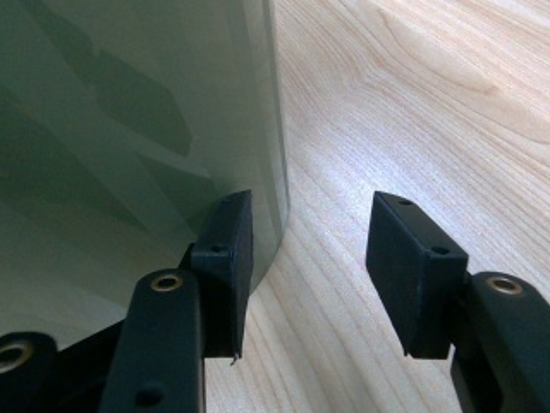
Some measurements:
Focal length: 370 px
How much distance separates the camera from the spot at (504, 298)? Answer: 2.6 inches
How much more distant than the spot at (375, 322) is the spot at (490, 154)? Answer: 1.2 inches
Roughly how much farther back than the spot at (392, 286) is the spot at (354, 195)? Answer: 3.3 inches
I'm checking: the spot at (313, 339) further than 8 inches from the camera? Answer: no
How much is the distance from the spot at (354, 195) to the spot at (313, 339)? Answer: 2.7 inches
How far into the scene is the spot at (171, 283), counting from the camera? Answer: 2.8 inches
